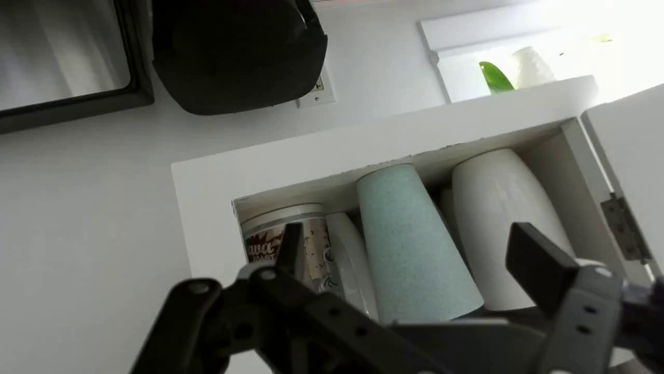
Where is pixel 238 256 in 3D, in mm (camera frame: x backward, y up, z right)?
(-273, -48, -70)

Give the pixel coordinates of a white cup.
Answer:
[503,224]

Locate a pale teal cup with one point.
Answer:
(410, 244)

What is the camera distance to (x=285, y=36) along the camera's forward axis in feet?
1.46

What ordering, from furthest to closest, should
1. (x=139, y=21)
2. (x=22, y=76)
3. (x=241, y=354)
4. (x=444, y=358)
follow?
1. (x=139, y=21)
2. (x=22, y=76)
3. (x=241, y=354)
4. (x=444, y=358)

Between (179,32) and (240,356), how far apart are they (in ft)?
1.09

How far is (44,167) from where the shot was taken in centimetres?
57.0

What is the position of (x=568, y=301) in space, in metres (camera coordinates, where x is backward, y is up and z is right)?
(-0.093, -0.027, 0.057)

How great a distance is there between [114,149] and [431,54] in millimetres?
571

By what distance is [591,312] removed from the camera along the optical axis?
0.09m

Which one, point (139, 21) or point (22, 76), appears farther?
point (139, 21)

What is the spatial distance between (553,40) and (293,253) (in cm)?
83.7

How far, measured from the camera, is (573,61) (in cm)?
75.3

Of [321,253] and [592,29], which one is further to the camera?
[592,29]

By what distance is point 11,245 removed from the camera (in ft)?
1.79

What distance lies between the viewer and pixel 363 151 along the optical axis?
1.002ft

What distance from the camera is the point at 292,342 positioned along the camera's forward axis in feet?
0.32

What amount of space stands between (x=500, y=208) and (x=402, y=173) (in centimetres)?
11.4

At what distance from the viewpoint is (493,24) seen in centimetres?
74.7
